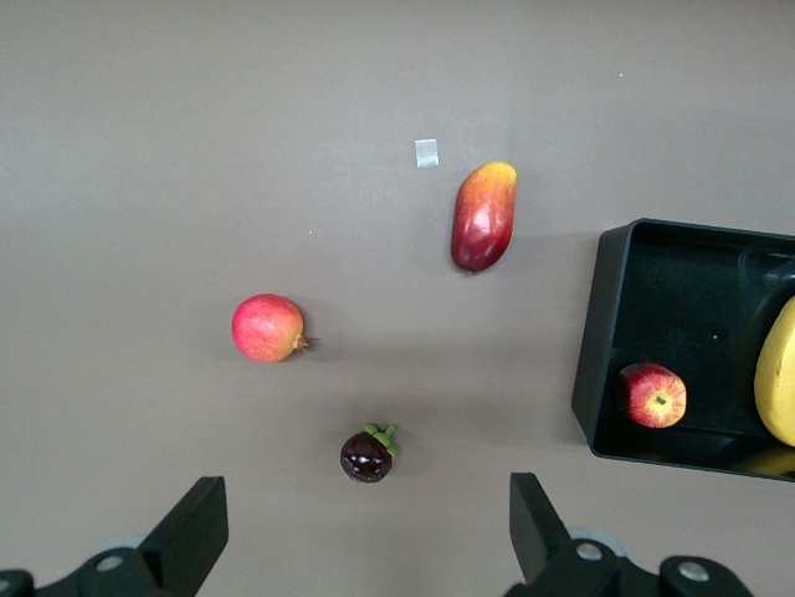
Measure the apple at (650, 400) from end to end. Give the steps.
Actual size ≈ 7.0 cm
Opposite edges: (650, 362), (650, 427)
Size in the image = 427 - 362 = 65 px
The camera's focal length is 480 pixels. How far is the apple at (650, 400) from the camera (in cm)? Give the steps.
Distance from the camera = focal length × actual size / size in the image = 480 × 7.0 / 65 = 51.7 cm
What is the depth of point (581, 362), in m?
0.555
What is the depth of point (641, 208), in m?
0.544
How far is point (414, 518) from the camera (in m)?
0.609
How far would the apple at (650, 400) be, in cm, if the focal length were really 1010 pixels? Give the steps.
Distance from the camera = focal length × actual size / size in the image = 1010 × 7.0 / 65 = 108.8 cm
